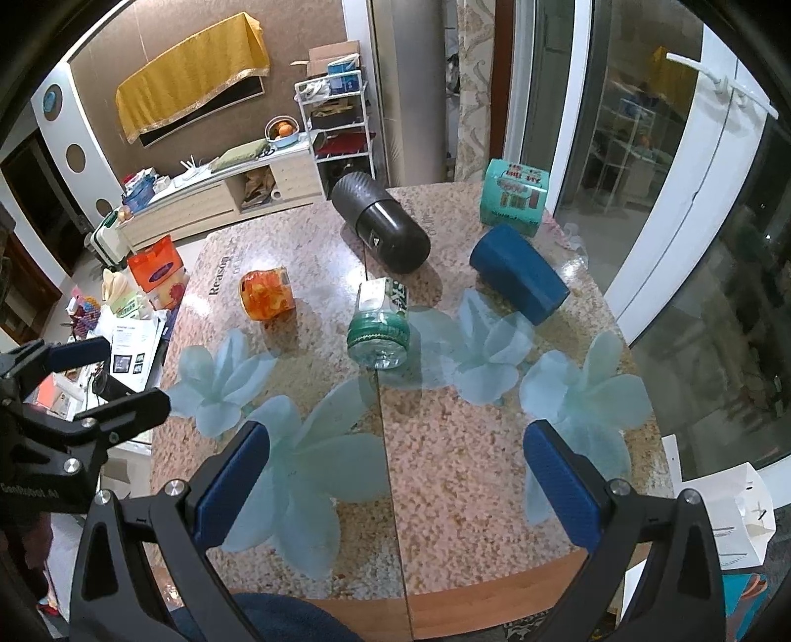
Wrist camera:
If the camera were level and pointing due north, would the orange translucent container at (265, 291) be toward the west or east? west
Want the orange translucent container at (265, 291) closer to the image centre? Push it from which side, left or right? left
